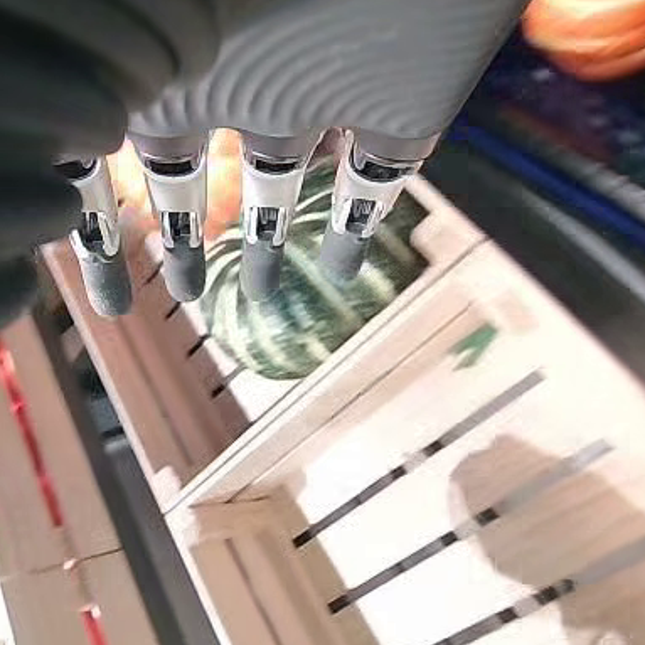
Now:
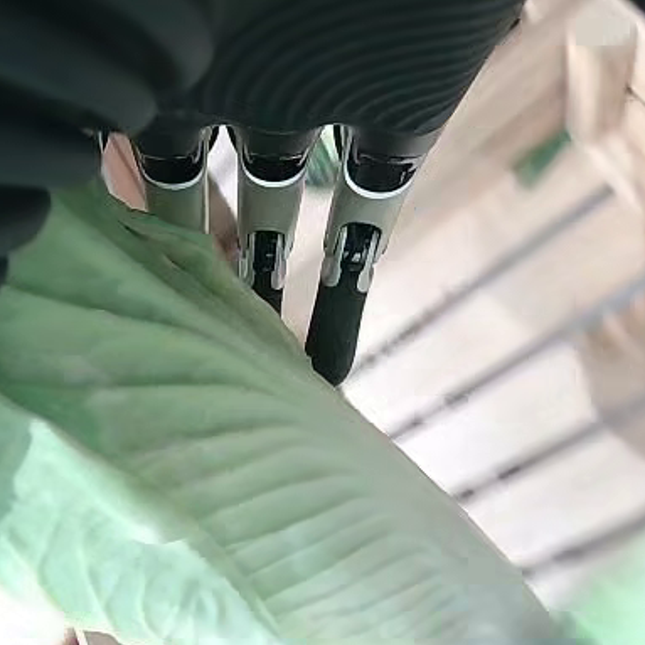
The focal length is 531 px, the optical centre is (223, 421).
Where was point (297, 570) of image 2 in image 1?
out of view
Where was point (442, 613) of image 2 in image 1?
out of view
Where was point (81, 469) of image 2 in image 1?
out of view
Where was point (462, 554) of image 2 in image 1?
out of view
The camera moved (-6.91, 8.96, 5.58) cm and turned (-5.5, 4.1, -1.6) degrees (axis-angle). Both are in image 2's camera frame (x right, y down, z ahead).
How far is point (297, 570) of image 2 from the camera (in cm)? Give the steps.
Same point in image 1: out of view, so can't triangulate
Depth by eye ≈ 11.5 cm
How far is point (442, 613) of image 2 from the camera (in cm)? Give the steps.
Same point in image 1: out of view, so can't triangulate
Depth by eye ≈ 13.4 cm
